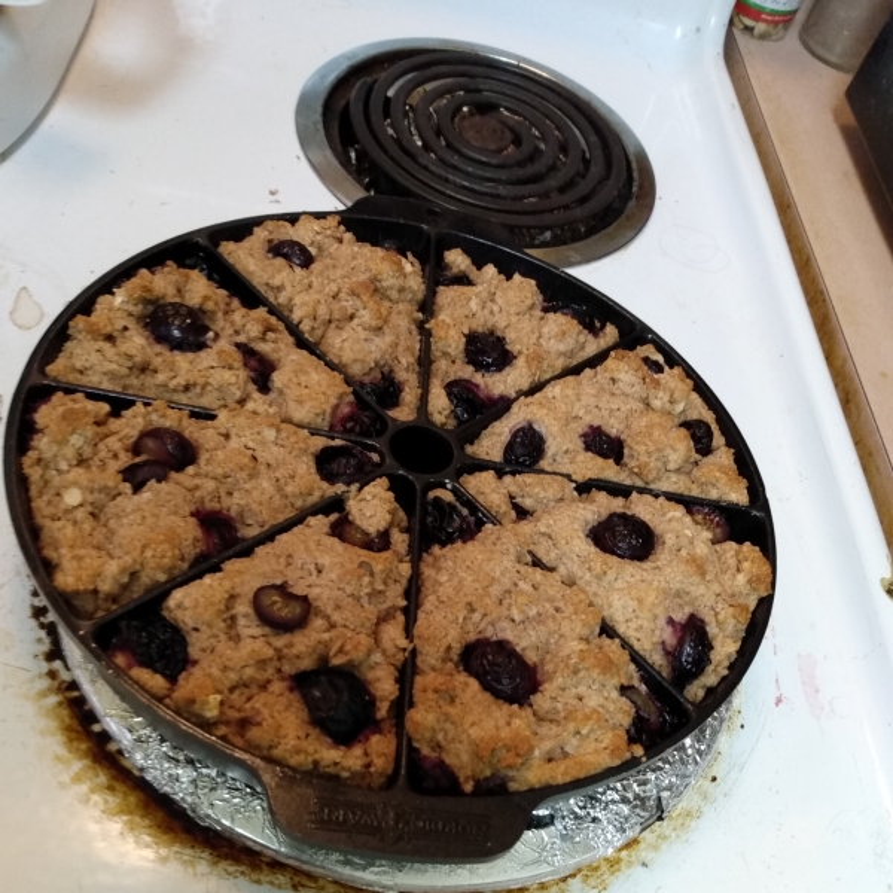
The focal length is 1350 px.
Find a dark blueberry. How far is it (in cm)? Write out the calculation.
Pixel: (337, 703)
Edges: (305, 671), (365, 730)
Apparent size = √((365 − 305)² + (730 − 671)²) = 84 px
True size ≈ 2.3 cm
Distance from the camera = focal length × true size / apparent size = 1350 × 2.3 / 84 = 37.0 cm
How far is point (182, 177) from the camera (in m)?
0.52
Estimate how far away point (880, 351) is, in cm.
55.7
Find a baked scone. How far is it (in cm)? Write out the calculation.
Pixel: (162, 488)
Edges: (31, 509), (371, 456)
Apparent size = √((371 − 31)² + (509 − 456)²) = 344 px
True size ≈ 10.2 cm
Distance from the camera = focal length × true size / apparent size = 1350 × 10.2 / 344 = 40.0 cm
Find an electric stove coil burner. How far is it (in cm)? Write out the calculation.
Pixel: (479, 143)
Edges: (304, 90), (652, 200)
Apparent size = √((652 − 304)² + (200 − 90)²) = 365 px
True size ≈ 15.7 cm
Distance from the camera = focal length × true size / apparent size = 1350 × 15.7 / 365 = 58.1 cm
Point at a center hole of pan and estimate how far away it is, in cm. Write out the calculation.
Pixel: (421, 450)
Edges: (392, 439), (451, 460)
Apparent size = √((451 − 392)² + (460 − 439)²) = 63 px
True size ≈ 2.1 cm
Distance from the camera = focal length × true size / apparent size = 1350 × 2.1 / 63 = 45.0 cm
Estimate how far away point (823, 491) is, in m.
0.51
